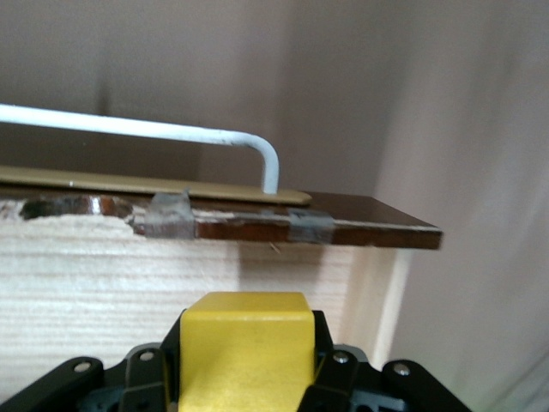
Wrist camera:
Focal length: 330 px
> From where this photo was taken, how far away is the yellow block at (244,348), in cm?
Its depth is about 12.4 cm.
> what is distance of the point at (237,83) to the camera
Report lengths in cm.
About 29.3 cm.
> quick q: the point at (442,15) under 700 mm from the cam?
Yes.
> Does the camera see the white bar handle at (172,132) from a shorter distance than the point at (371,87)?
Yes.
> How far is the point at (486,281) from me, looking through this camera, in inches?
About 15.9 in.
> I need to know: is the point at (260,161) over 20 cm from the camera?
Yes.
